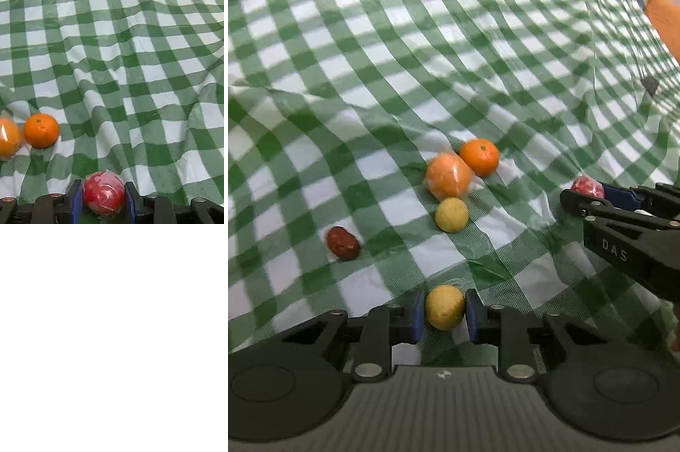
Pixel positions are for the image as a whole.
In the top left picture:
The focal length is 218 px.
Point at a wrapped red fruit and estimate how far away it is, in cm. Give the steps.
Pixel: (104, 192)
Edge pixels: (103, 171), (104, 215)
Size in pixels = √((104 − 103)² + (215 − 171)²) = 44 px
True size ≈ 2.8 cm
Depth = focal length × true size ÷ size in pixels = 218 × 2.8 ÷ 44 = 13.9 cm
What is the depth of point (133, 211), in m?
0.10
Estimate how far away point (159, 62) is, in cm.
30.5
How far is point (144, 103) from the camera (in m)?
0.26
